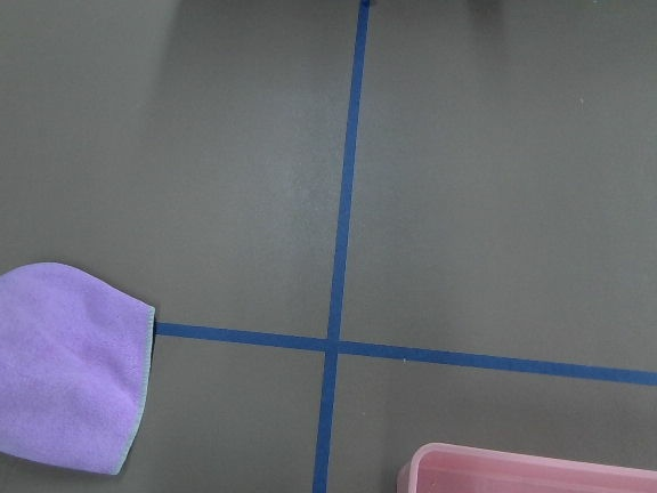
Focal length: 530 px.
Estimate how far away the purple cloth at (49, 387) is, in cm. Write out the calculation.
Real size: about 14.5 cm
Edges: (29, 459), (82, 272)
Size in pixels = sqrt((82 - 29)^2 + (459 - 272)^2) = 194 px
Distance = focal length * real size / size in pixels = 530 * 14.5 / 194 = 39.6 cm
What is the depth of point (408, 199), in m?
0.461
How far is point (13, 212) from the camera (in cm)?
46.6
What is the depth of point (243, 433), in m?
0.397
